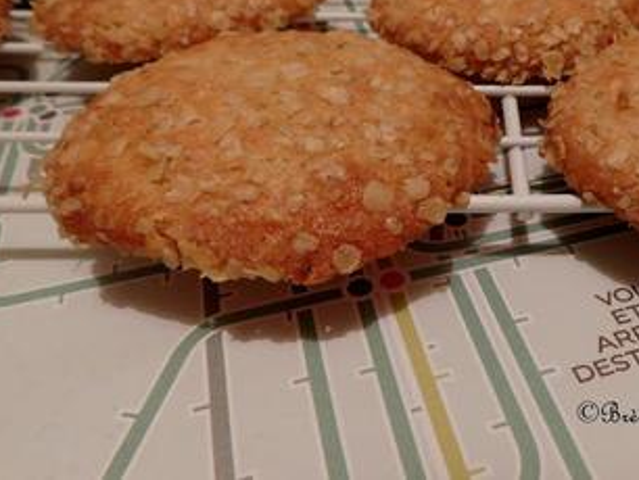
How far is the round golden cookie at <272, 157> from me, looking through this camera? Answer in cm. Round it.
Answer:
21 cm
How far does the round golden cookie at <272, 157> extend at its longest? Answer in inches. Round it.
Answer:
3 in
